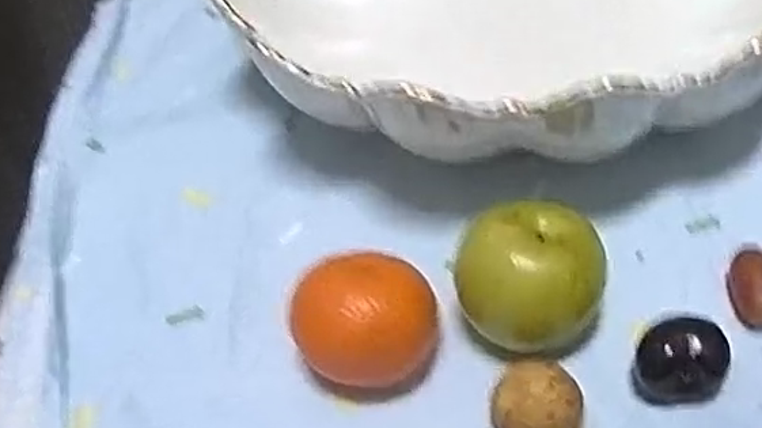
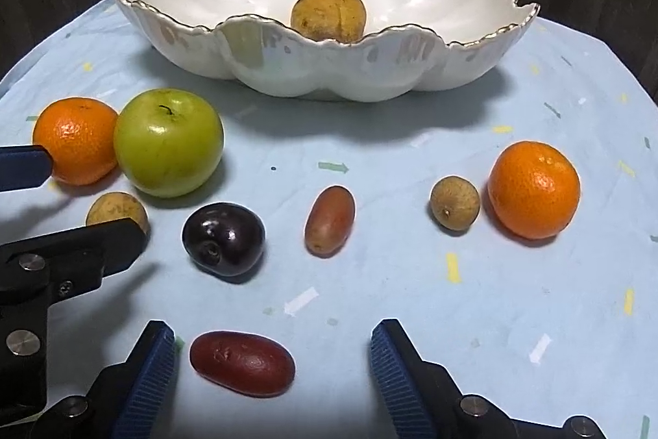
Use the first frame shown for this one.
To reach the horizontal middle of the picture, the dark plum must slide left.
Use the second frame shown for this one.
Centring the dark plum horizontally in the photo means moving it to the right.
